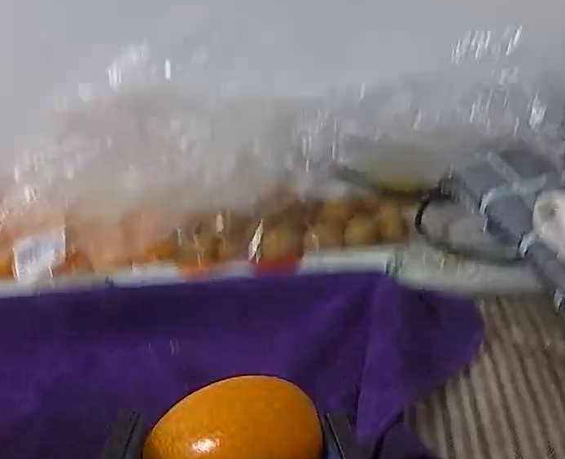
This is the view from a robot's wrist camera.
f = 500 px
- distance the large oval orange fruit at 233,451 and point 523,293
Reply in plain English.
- Taking depth into account, the large oval orange fruit at 233,451 and point 523,293 are 23.8 centimeters apart.
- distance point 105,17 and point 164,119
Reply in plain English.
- Taking depth into account, point 105,17 and point 164,119 are 10.3 centimeters apart.
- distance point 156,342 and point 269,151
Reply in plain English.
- Taking depth into account, point 156,342 and point 269,151 are 13.1 centimeters apart.
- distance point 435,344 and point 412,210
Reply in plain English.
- Taking depth into account, point 435,344 and point 412,210 are 12.5 centimeters apart.
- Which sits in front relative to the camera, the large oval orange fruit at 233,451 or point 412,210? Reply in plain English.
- Of point 412,210 and the large oval orange fruit at 233,451, the one nearer the lens is the large oval orange fruit at 233,451.
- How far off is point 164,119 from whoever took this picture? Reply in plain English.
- The estimated depth of point 164,119 from the camera is 35.9 centimeters.
